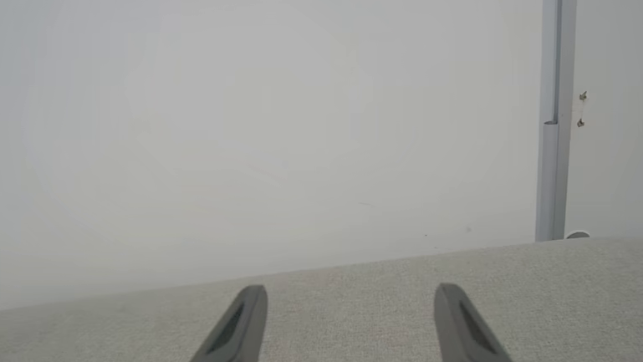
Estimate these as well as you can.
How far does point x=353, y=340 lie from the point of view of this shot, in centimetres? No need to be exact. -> That's 34 cm.
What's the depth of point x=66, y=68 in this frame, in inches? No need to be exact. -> Maybe 24 in.
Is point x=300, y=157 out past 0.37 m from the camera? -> Yes.
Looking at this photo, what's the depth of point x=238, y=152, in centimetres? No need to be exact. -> Estimated at 64 cm.
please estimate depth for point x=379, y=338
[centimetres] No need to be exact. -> Close to 34 cm.
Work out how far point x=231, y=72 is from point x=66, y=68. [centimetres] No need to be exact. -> Around 23 cm.
